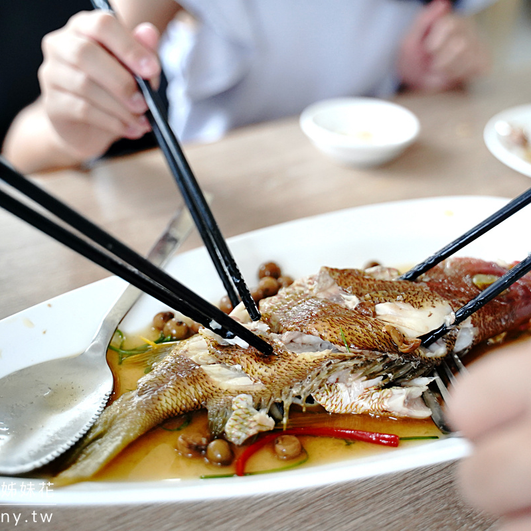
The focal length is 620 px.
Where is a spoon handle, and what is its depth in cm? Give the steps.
Location: (133, 292)
Edges: (90, 352), (187, 211)
Size in the image = √((187 − 90)² + (352 − 211)²) = 171 px
True size ≈ 10.1 cm
Depth = focal length × true size ÷ size in the image = 620 × 10.1 ÷ 171 = 36.6 cm
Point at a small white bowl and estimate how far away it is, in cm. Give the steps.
Location: (359, 130)
Edges: (300, 123), (417, 135)
Size in the image = √((417 − 300)² + (135 − 123)²) = 118 px
True size ≈ 10.1 cm
Depth = focal length × true size ÷ size in the image = 620 × 10.1 ÷ 118 = 53.1 cm
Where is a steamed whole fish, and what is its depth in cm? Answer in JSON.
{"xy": [318, 354], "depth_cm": 30.0}
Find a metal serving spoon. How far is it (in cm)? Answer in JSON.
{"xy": [50, 393], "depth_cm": 28.6}
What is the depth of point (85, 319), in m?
0.326
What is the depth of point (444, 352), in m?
0.315
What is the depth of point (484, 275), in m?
0.349
